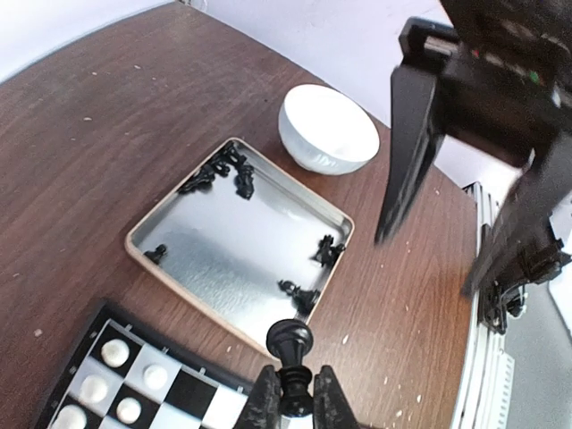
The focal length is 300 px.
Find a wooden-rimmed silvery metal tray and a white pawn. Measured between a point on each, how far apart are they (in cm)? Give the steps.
Wooden-rimmed silvery metal tray: pixel (233, 245), depth: about 27.4 cm
White pawn: pixel (113, 350), depth: about 17.2 cm
Difference across the image: about 9.8 cm
Depth difference = 27.4 - 17.2 = 10.2 cm
Total distance = sqrt(difference across the image^2 + depth difference^2) = sqrt(9.8^2 + 10.2^2) = 14.1 cm
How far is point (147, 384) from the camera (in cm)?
17.6
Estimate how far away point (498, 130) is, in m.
0.112
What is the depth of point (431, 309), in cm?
33.6
